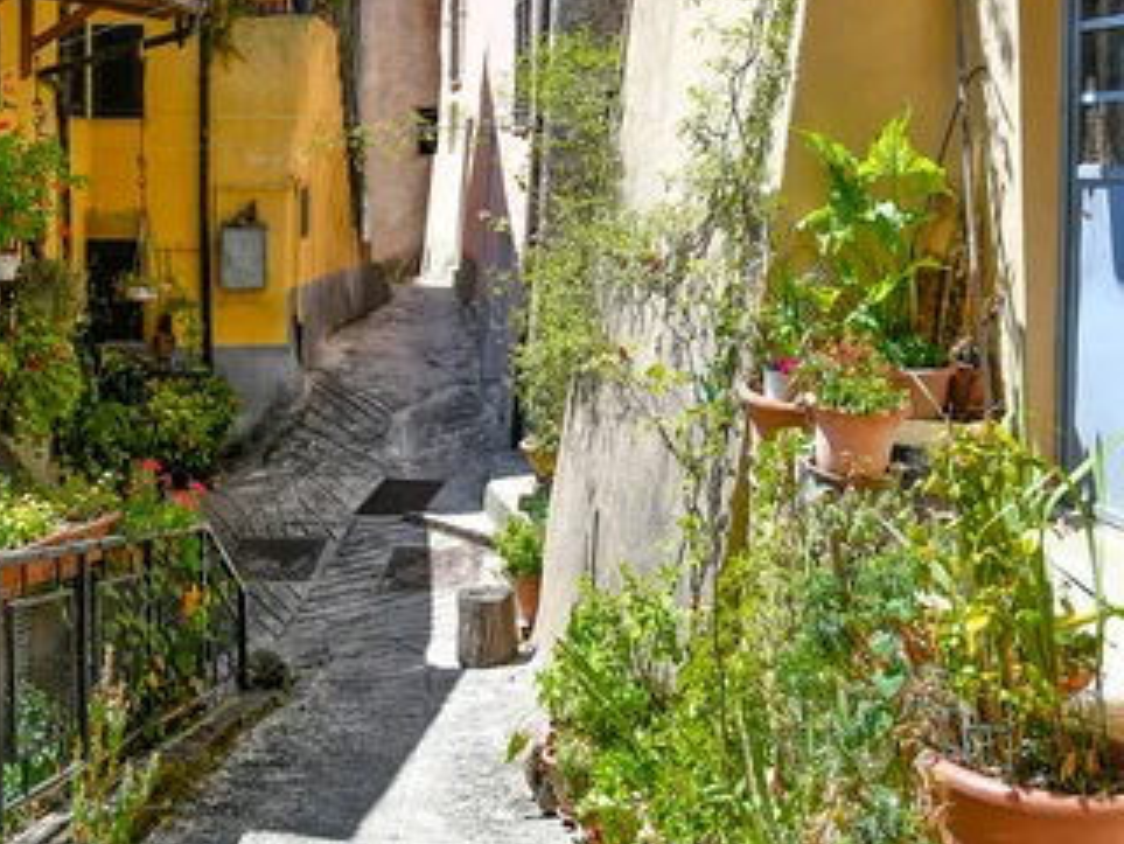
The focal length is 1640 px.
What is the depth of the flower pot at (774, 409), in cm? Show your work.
Edges: (743, 411), (808, 411)
True size ≈ 22.1 cm
Apparent size = 808 - 743 = 65 px
Distance = focal length * true size / apparent size = 1640 * 22.1 / 65 = 557.6 cm
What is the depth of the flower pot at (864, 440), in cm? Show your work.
Edges: (811, 424), (904, 424)
True size ≈ 27.1 cm
Apparent size = 904 - 811 = 93 px
Distance = focal length * true size / apparent size = 1640 * 27.1 / 93 = 477.9 cm
